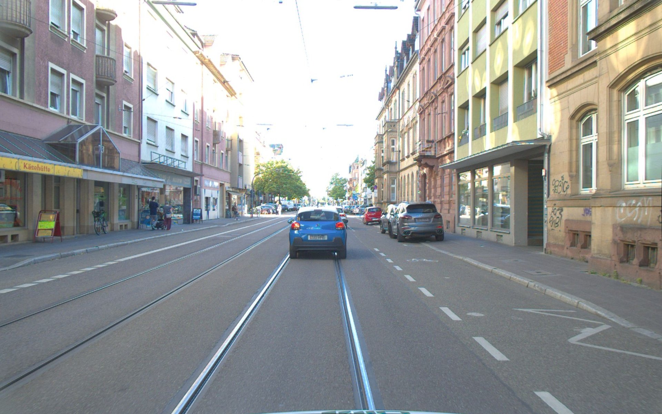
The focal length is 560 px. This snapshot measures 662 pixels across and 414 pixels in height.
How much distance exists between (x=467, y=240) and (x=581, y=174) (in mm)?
7936

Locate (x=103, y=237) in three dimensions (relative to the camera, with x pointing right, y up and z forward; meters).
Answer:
(-10.38, -1.45, 24.85)

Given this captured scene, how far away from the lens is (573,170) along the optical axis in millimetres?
16111

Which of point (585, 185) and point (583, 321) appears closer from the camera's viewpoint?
point (583, 321)

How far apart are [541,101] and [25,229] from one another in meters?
18.8

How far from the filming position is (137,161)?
32.1 m

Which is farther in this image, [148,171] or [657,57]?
[148,171]

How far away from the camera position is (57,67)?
74.0 ft

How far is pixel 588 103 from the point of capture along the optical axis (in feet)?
49.6

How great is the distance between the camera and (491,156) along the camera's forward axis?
22153mm

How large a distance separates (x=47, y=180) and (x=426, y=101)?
82.4 feet

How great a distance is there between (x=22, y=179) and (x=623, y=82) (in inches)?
789

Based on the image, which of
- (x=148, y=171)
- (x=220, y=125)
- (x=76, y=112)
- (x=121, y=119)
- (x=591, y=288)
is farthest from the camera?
(x=220, y=125)

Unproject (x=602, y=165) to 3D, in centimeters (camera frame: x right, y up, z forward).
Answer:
(588, 81, 1232)

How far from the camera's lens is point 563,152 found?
54.6ft

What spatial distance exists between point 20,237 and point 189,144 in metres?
24.9

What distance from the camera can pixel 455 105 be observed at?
30329mm

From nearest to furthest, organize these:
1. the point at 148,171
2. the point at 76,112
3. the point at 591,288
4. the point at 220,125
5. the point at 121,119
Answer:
the point at 591,288 → the point at 76,112 → the point at 121,119 → the point at 148,171 → the point at 220,125

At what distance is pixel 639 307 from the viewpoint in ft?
27.8

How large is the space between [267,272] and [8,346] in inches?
273

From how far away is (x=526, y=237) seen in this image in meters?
20.6

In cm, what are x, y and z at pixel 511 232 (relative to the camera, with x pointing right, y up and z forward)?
(660, -105, 2104)

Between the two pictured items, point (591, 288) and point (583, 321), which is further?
point (591, 288)
